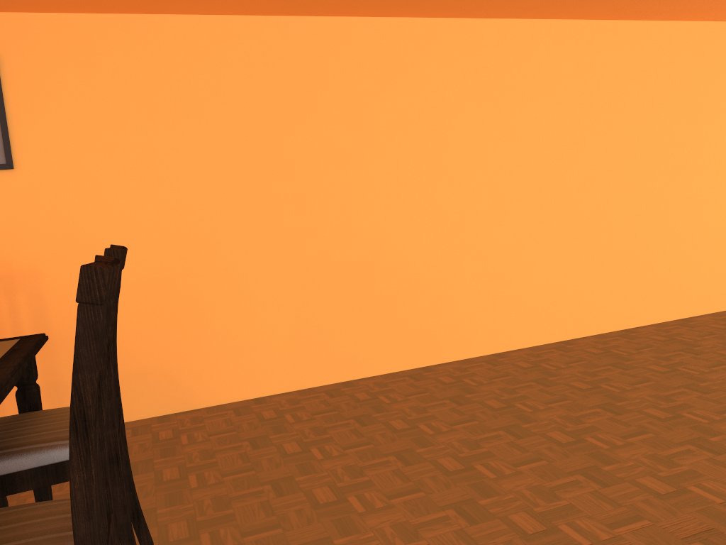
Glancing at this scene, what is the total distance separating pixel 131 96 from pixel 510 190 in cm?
189

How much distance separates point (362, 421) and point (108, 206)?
1.38 meters

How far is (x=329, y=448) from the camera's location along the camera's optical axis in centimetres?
223

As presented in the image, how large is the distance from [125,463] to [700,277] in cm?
343

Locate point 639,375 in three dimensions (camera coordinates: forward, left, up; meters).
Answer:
(2.73, -1.20, -0.45)

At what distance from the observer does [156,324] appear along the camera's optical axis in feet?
8.99

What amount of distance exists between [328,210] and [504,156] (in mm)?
993

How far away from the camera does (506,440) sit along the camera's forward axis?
2.15 m

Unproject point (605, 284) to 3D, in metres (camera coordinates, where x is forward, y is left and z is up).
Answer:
(3.54, -1.37, -0.07)

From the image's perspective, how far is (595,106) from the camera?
11.2 feet

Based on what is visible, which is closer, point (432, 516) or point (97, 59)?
point (432, 516)

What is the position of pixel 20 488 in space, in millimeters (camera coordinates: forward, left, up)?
(1277, 695, -438)

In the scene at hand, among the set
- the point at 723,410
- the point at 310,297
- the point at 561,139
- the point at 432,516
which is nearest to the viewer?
the point at 432,516

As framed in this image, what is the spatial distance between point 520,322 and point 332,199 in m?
1.23

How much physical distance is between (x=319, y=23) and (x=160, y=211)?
112 centimetres

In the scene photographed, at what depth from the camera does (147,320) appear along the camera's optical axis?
273 cm

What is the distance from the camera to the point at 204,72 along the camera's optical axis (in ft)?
8.96

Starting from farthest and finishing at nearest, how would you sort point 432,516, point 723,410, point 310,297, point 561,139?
point 561,139 > point 310,297 > point 723,410 > point 432,516

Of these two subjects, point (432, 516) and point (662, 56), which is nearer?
point (432, 516)

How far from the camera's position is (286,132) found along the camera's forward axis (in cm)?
287

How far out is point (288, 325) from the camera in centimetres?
294

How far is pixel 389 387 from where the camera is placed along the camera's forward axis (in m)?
2.88
